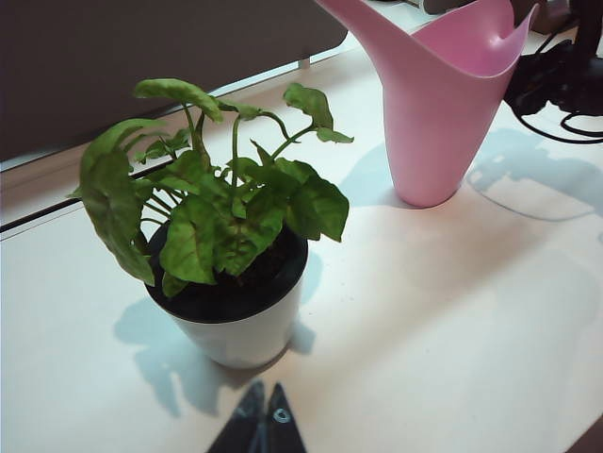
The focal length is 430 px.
Q: How big is the sideways gap from the hand to the plant pot at pixel <241, 325>, and which way?
A: 4.2 centimeters left
Q: What's the forward offset of the plant pot at pixel <241, 325> from the fingertips along the tool axis?
A: 17.5 centimeters
